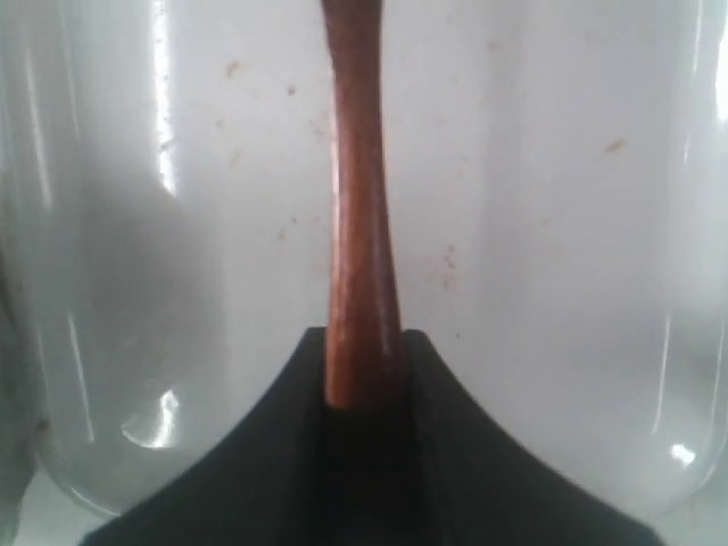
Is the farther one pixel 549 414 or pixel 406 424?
pixel 549 414

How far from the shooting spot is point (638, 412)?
16.7 cm

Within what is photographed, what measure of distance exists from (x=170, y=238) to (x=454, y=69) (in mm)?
94

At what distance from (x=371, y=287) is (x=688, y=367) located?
0.379 ft

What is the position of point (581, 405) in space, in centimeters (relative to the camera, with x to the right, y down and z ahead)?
(6.5, 4.7, 16.7)

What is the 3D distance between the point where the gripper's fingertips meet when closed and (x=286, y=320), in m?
0.052

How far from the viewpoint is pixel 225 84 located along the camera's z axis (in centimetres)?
15.8

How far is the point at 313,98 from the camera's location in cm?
15.8

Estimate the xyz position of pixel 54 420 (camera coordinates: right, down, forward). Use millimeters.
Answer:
(-95, 53, 174)

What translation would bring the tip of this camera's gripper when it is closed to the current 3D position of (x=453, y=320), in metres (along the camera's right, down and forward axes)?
(0.027, -0.011, 0.043)

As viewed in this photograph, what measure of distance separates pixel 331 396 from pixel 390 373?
0.44 inches

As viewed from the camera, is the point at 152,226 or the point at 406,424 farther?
the point at 152,226

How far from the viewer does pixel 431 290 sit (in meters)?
0.163

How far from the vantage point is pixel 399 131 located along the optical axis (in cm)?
15.8

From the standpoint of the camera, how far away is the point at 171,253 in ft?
0.541

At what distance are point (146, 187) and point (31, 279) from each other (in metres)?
0.045

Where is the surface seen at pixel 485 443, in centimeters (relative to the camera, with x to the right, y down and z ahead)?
(1.8, 2.8, 8.1)

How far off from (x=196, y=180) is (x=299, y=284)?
1.67 inches

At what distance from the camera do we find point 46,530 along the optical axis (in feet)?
0.581

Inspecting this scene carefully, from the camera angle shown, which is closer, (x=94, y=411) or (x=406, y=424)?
(x=406, y=424)

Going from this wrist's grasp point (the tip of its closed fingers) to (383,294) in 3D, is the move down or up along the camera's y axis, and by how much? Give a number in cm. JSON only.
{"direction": "up", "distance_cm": 2.4}

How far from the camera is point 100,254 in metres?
0.167

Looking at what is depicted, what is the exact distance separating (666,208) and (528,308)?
4.5 centimetres

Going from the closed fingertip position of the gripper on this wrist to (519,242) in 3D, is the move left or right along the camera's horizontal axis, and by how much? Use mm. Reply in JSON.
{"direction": "right", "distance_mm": 45}

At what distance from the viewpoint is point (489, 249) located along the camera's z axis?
0.160 metres
